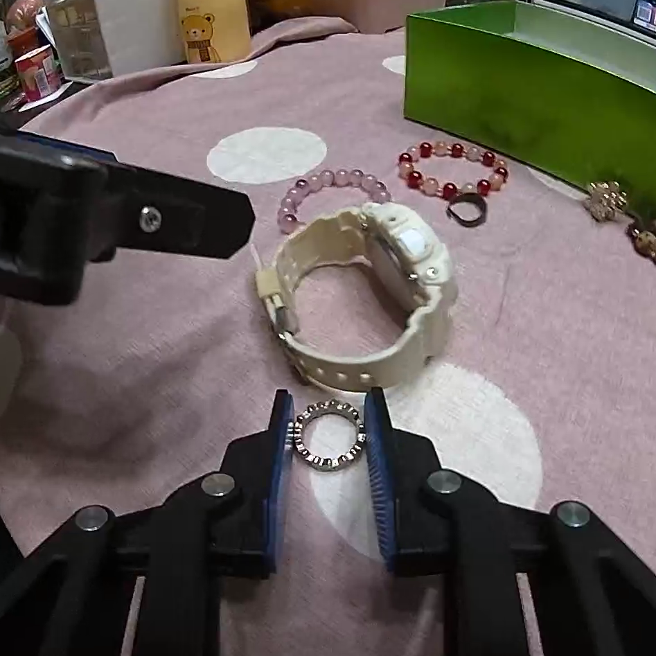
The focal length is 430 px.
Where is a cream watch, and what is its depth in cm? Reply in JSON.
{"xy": [405, 252], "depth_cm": 12.4}
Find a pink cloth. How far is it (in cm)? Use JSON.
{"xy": [574, 380], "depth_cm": 13.4}
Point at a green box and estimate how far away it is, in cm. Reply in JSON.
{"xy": [571, 95], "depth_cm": 18.3}
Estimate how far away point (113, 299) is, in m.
0.167
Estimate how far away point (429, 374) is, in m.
0.140
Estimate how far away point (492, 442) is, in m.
0.121
